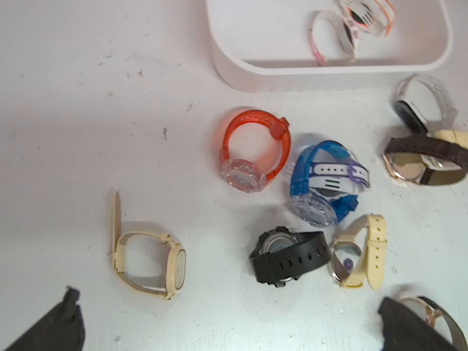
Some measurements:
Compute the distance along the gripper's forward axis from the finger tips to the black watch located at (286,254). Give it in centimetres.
Around 11.3 centimetres forward.
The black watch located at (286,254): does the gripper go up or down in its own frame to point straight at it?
Move down.
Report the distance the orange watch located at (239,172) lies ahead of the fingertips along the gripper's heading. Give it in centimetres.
Looks like 16.9 centimetres.
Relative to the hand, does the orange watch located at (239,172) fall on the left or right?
Hmm, right.
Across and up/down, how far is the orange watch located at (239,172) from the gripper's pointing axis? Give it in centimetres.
You'd move 1.1 centimetres right and 5.5 centimetres down.
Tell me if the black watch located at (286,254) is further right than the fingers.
Yes
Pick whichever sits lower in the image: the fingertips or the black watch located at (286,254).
The fingertips are lower in the image.
